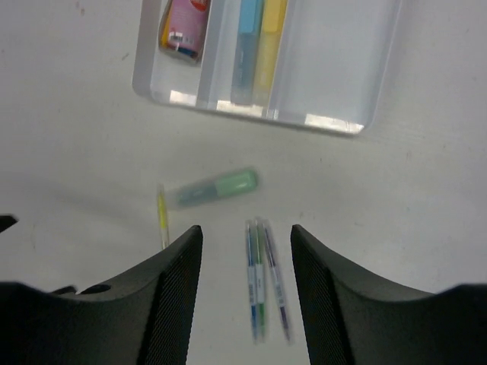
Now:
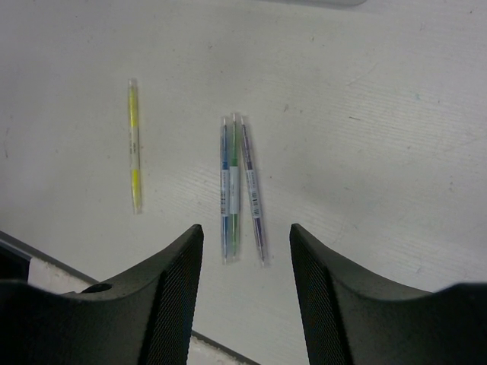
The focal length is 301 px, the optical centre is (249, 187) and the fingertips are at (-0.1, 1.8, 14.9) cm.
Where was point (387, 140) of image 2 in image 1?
[386, 242]
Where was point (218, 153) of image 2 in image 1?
[244, 254]
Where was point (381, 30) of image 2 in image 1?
[376, 155]
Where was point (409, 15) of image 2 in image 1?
[396, 145]
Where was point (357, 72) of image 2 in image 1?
[358, 188]
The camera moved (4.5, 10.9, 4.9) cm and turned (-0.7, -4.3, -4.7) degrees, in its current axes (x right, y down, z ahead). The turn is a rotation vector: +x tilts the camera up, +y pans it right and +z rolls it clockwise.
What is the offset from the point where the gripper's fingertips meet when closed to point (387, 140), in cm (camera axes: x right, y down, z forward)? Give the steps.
Same point in image 1: (386, 242)
Lens distortion: small
Without the rotation = (386, 242) rotated by (0.7, 4.3, 4.7) degrees = (409, 253)
Parallax in y = 253 − 140 = 113 px
Pixels from centre = 253 − 187 = 66 px
Depth = (focal length × move down − pixels from centre × move ahead) / parallax = (301 × 10.9 − 66 × 4.9) / 113 = (3280.9 − 323.4) / 113 = 2957.5 / 113 = 26.2 cm
Right of the camera = (x − centre x) × depth / focal length = (387 − 249) × 26.2 / 301 = 12.0 cm
Down from the camera = (y − centre y) × depth / focal length = (140 − 187) × 26.2 / 301 = -4.1 cm
Offset = (right, down, depth) − fingertips = (12.0, -4.1, 26.2) − (-0.1, 1.8, 14.9) = (12.1, -5.9, 11.3) cm
Between the fingers? no
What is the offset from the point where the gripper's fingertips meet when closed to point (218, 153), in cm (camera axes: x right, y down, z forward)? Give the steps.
Same point in image 1: (244, 254)
Lens distortion: small
Without the rotation = (244, 254) rotated by (0.7, 4.3, 4.7) degrees = (261, 251)
Parallax in y = 251 − 153 = 98 px
Pixels from centre = 251 − 187 = 64 px
Depth = (focal length × move down − pixels from centre × move ahead) / parallax = (301 × 10.9 − 64 × 4.9) / 98 = (3280.9 − 313.6) / 98 = 2967.3 / 98 = 30.3 cm
Right of the camera = (x − centre x) × depth / focal length = (218 − 249) × 30.3 / 301 = -3.1 cm
Down from the camera = (y − centre y) × depth / focal length = (153 − 187) × 30.3 / 301 = -3.4 cm
Offset = (right, down, depth) − fingertips = (-3.1, -3.4, 30.3) − (-0.1, 1.8, 14.9) = (-3.0, -5.2, 15.4) cm
Between the fingers? no
